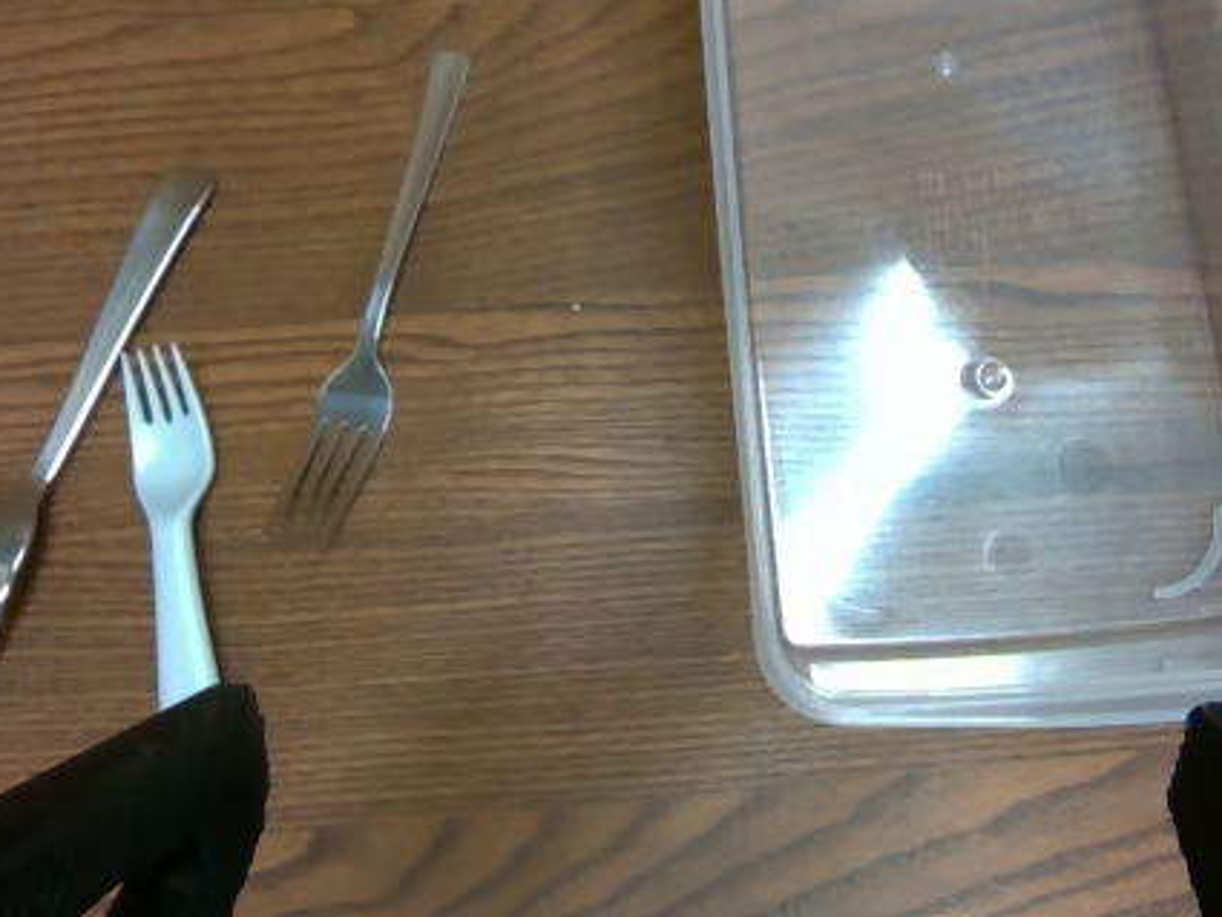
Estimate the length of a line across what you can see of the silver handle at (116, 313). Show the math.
Real size ≈ 10.2 cm
Edges: (47, 440), (195, 170)
Apparent size = √((195 - 47)² + (440 - 170)²) = 308 px
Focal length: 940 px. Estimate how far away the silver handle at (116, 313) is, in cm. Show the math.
Depth = focal length × real size / apparent size = 940 × 10.2 / 308 = 31.1 cm
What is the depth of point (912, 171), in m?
0.333
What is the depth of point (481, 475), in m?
0.304
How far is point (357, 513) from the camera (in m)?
0.300
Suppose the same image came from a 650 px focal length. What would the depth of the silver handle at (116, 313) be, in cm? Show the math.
Depth = focal length × real size / apparent size = 650 × 10.2 / 308 = 21.5 cm
